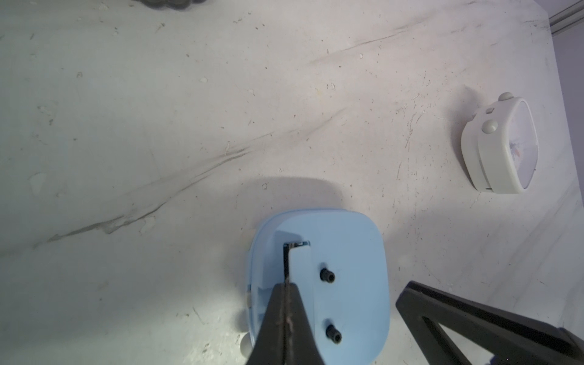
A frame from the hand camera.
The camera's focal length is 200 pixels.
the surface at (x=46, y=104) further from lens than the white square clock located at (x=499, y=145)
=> no
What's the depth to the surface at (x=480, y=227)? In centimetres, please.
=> 25.1cm
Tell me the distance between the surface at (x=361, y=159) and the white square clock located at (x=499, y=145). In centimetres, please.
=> 15.2cm
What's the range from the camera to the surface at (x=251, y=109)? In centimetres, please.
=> 15.7cm
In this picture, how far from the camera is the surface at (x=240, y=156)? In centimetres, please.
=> 14.9cm
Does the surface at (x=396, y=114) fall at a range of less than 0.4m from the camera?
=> yes
